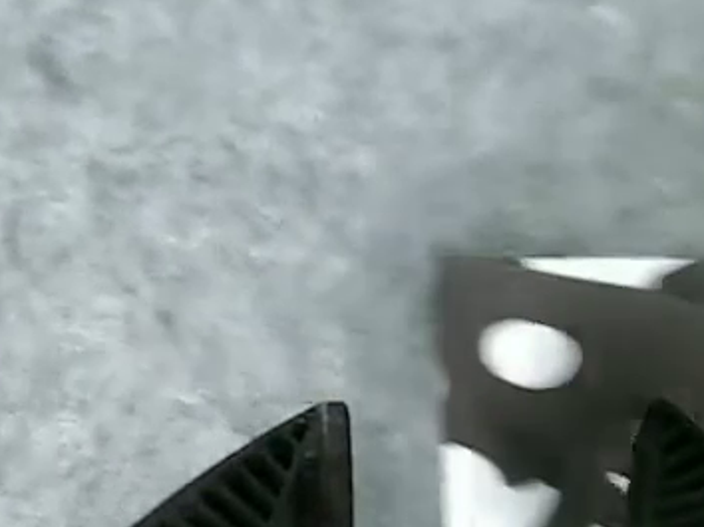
* **est. distance the surface at (x=331, y=374) to the surface at (x=358, y=364):** 0.5 cm
* **the surface at (x=331, y=374) depth (from camera):** 14.2 cm
* **straight-line distance the surface at (x=179, y=98) to the surface at (x=406, y=104):** 3.3 cm
* **depth reading for the surface at (x=229, y=28):** 12.9 cm
* **the surface at (x=179, y=98) camera range:** 13.1 cm
* **the surface at (x=358, y=364) camera distance:** 14.2 cm
